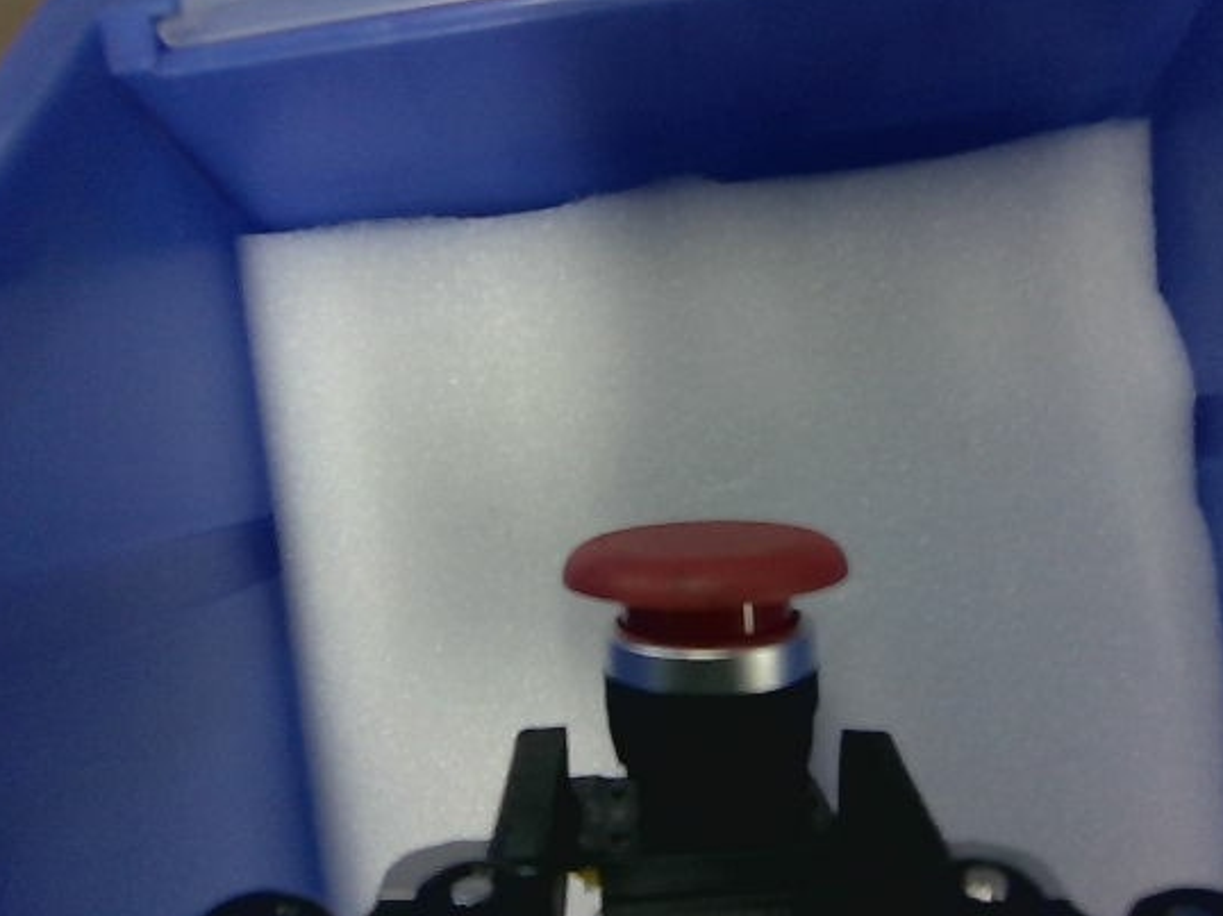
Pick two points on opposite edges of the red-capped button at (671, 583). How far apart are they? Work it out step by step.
True span ≈ 3.4 cm
Edges: (567, 583), (835, 583)
Span in pixels = 835 − 567 = 268 px
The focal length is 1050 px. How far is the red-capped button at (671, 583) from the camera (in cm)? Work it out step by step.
Distance from the camera = focal length × true span ÷ span in pixels = 1050 × 3.4 ÷ 268 = 13.3 cm
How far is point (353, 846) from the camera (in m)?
0.199
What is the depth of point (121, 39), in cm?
16.3
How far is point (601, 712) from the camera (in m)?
0.198
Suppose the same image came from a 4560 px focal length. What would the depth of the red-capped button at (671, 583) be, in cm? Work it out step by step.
Distance from the camera = focal length × true span ÷ span in pixels = 4560 × 3.4 ÷ 268 = 57.9 cm
